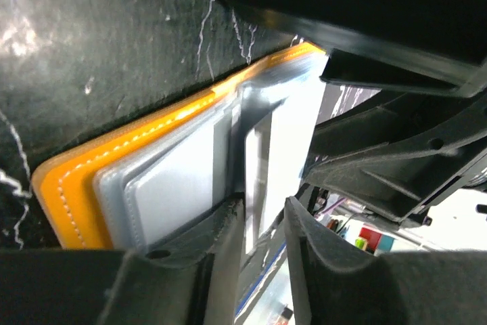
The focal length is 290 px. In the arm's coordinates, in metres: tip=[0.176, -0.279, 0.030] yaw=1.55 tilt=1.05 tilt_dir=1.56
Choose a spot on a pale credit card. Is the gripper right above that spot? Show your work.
Pale credit card: pixel (293, 135)
Where the gripper would land: (261, 199)
Gap right in the image ≈ 0.033 m
Gap up in the image ≈ 0.019 m
Image right, in the arm's axes = (cos(yaw), sin(yaw)) = (cos(1.55), sin(1.55)) = (0.021, 1.000)
Image up, in the arm's axes = (-sin(yaw), cos(yaw)) = (-1.000, 0.021)
Move = gap right × image right + gap up × image up = 0.033 × (0.021, 1.000) + 0.019 × (-1.000, 0.021) = (-0.018, 0.033) m
Goal = tip + move = (0.176, -0.279) + (-0.018, 0.033) = (0.158, -0.246) m
Length of the move = √((-0.018)² + 0.033²) = 0.038 m
Lined up (within 0.02 m)? 0.038 ≥ 0.02, so no
